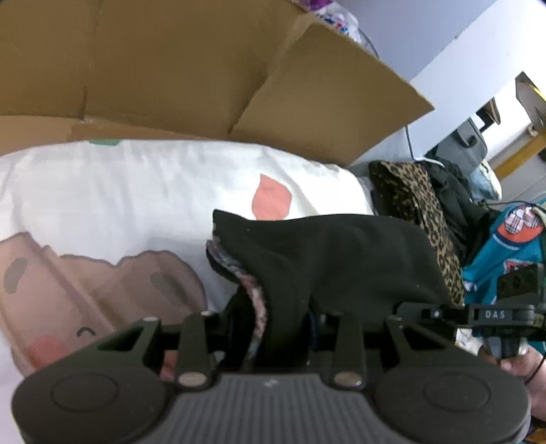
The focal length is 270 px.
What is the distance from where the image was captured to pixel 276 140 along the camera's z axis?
1.236 ft

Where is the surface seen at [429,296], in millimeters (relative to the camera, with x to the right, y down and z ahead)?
(141, 64, 200)

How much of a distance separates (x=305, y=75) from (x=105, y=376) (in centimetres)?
32.7

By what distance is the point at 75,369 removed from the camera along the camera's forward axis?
5.1 centimetres

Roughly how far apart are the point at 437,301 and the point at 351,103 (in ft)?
0.878

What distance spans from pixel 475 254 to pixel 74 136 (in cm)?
75.4

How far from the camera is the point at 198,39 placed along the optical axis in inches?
9.08

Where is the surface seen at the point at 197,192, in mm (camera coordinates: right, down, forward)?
(-81, -33, 277)

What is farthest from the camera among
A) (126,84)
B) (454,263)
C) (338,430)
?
(454,263)

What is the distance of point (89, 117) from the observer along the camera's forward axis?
267 millimetres

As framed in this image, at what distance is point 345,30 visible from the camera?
0.301 meters

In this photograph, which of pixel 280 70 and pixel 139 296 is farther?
pixel 280 70

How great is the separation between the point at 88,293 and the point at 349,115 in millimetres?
373

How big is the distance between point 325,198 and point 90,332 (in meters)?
0.314

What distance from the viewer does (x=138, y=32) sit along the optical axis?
0.665 feet

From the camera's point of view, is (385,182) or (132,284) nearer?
(132,284)

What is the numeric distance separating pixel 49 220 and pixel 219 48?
24.5 centimetres

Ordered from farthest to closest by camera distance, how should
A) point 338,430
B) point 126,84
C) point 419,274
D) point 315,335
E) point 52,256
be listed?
point 126,84
point 419,274
point 52,256
point 315,335
point 338,430

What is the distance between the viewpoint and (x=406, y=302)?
0.629 ft

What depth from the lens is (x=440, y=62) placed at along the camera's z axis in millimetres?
294

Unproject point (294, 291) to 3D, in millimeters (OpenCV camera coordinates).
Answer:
(10, 31, 116)

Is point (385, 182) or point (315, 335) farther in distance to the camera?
point (385, 182)

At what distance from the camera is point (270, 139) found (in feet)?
1.226
